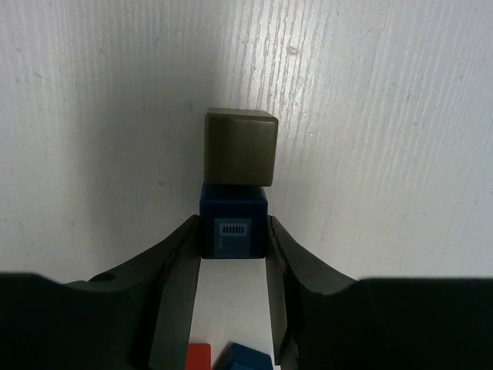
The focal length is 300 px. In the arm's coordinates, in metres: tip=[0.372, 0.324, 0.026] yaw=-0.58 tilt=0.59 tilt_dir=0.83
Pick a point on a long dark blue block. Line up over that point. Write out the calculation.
Long dark blue block: at (233, 210)
Going straight down, the gripper lands at: (233, 223)
Offset right in the picture ≈ -0.002 m
Offset up in the picture ≈ 0.013 m
Picture right, in the arm's axes = (cos(yaw), sin(yaw)) = (cos(-0.58), sin(-0.58)) = (0.836, -0.548)
Picture up, in the arm's axes = (-sin(yaw), cos(yaw)) = (0.548, 0.836)
Move = offset right × picture right + offset up × picture up = -0.002 × (0.836, -0.548) + 0.013 × (0.548, 0.836) = (0.005, 0.012) m
Target = tip + move = (0.372, 0.324) + (0.005, 0.012) = (0.377, 0.336) m
Distance to move = √(0.005² + 0.012²) = 0.013 m
Lined up to begin with (within 0.02 m)? 0.013 < 0.02, so yes
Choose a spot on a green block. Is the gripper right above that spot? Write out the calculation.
Green block: at (240, 136)
Going straight down, the gripper lands at: (233, 223)
Offset right in the picture ≈ 0.001 m
Offset up in the picture ≈ 0.045 m
Picture right, in the arm's axes = (cos(yaw), sin(yaw)) = (cos(-0.58), sin(-0.58)) = (0.836, -0.548)
Picture up, in the arm's axes = (-sin(yaw), cos(yaw)) = (0.548, 0.836)
Move = offset right × picture right + offset up × picture up = 0.001 × (0.836, -0.548) + 0.045 × (0.548, 0.836) = (0.025, 0.037) m
Target = tip + move = (0.372, 0.324) + (0.025, 0.037) = (0.397, 0.361) m
Distance to move = √(0.025² + 0.037²) = 0.045 m
Lined up (within 0.02 m)? 0.045 ≥ 0.02, so no
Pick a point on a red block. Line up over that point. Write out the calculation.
Red block: at (199, 352)
Going straight down, the gripper lands at: (233, 223)
Offset right in the picture ≈ -0.022 m
Offset up in the picture ≈ -0.091 m
Picture right, in the arm's axes = (cos(yaw), sin(yaw)) = (cos(-0.58), sin(-0.58)) = (0.836, -0.548)
Picture up, in the arm's axes = (-sin(yaw), cos(yaw)) = (0.548, 0.836)
Move = offset right × picture right + offset up × picture up = -0.022 × (0.836, -0.548) + (-0.091) × (0.548, 0.836) = (-0.068, -0.064) m
Target = tip + move = (0.372, 0.324) + (-0.068, -0.064) = (0.304, 0.260) m
Distance to move = √((-0.068)² + (-0.064)²) = 0.093 m
Lined up to begin with (within 0.02 m)? 0.093 ≥ 0.02, so no
